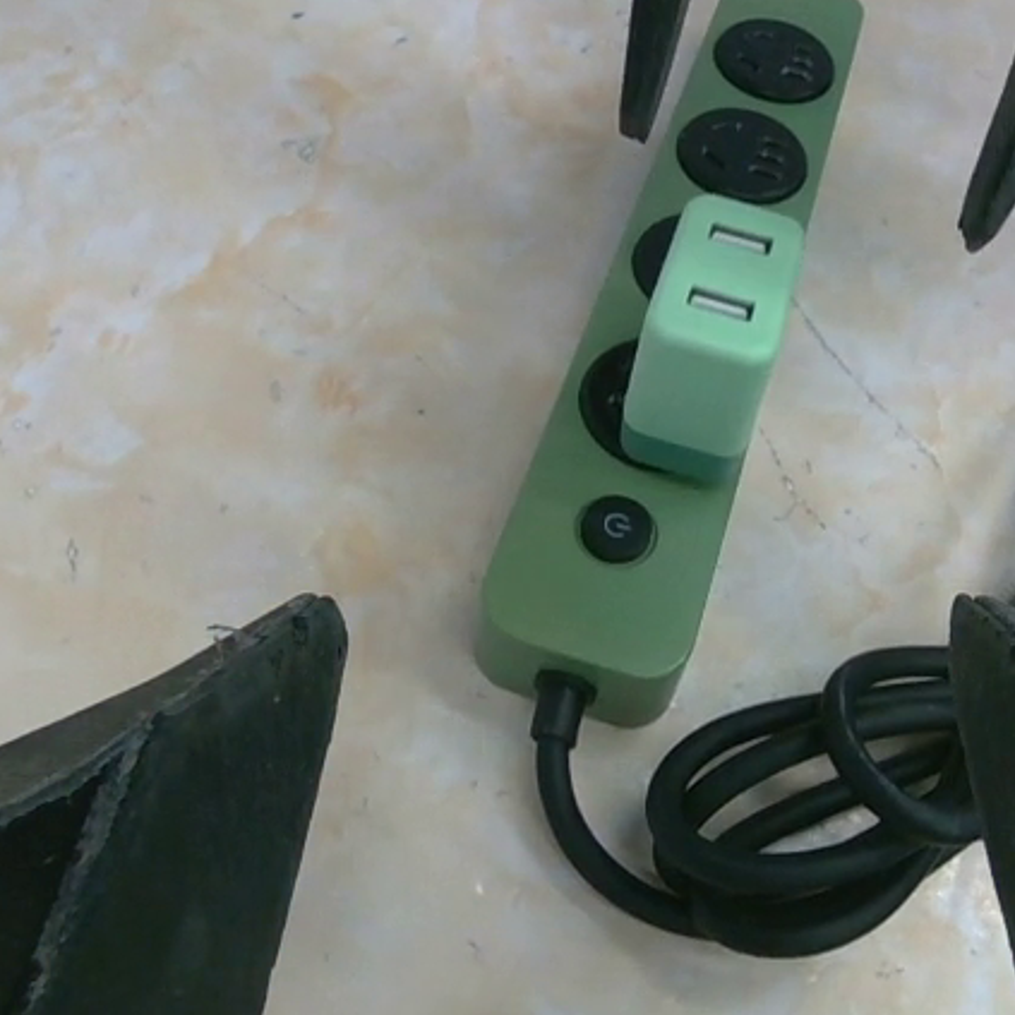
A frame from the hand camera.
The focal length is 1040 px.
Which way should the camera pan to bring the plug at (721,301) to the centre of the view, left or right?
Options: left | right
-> right
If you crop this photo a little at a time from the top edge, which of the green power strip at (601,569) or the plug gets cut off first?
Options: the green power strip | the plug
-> the plug
